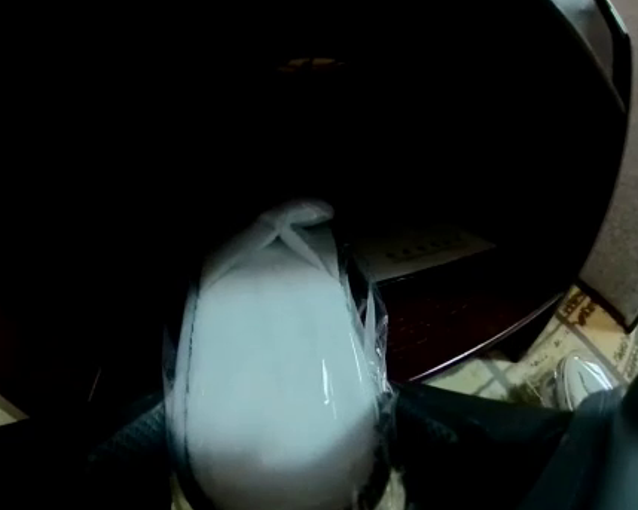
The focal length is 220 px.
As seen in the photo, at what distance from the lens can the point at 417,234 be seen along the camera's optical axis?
0.294m

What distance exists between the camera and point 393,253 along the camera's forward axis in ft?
0.834

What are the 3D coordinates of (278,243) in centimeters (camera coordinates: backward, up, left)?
(-13.3, 0.7, 2.4)

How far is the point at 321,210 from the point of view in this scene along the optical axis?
145mm

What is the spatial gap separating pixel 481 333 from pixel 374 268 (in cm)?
11.2

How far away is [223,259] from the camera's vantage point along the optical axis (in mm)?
122

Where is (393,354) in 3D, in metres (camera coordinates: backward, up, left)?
(-0.144, -0.066, -0.052)

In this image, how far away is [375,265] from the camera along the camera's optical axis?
0.233m

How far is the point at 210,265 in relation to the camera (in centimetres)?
11.4

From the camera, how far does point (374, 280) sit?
0.212 m

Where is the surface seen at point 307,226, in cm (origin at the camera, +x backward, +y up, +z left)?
(-13.7, 1.7, 0.7)

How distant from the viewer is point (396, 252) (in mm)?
257

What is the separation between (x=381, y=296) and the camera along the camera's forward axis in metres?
0.194

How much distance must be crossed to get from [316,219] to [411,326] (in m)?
0.108
